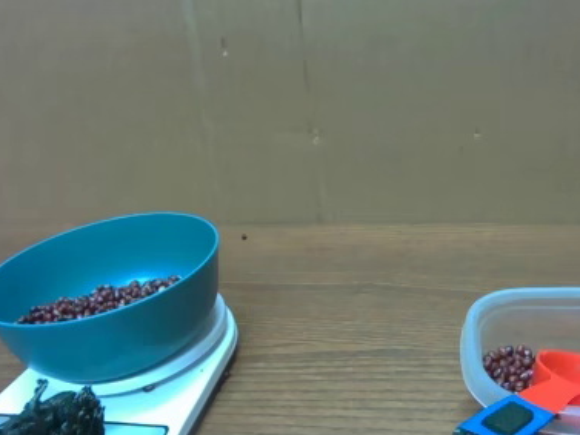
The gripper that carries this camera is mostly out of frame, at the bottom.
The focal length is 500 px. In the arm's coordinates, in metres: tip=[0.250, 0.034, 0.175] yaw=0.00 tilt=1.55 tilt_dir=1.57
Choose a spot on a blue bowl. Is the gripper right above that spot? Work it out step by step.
Blue bowl: pixel (97, 348)
Going straight down, the gripper lands: below the image
Error right in the image ≈ -0.166 m
Error up in the image ≈ 0.176 m
Image right, in the arm's axes = (cos(yaw), sin(yaw)) = (cos(0.00), sin(0.00)) = (1.000, 0.000)
Image up, in the arm's axes = (-sin(yaw), cos(yaw)) = (0.000, 1.000)
Move = error right · image right + error up · image up = -0.166 · (1.000, 0.000) + 0.176 · (0.000, 1.000) = (-0.166, 0.176) m
Target = tip + move = (0.250, 0.034) + (-0.166, 0.176) = (0.084, 0.210) m
Length of the move = √((-0.166)² + 0.176²) = 0.242 m
Lined up (within 0.02 m)? 0.242 ≥ 0.02, so no
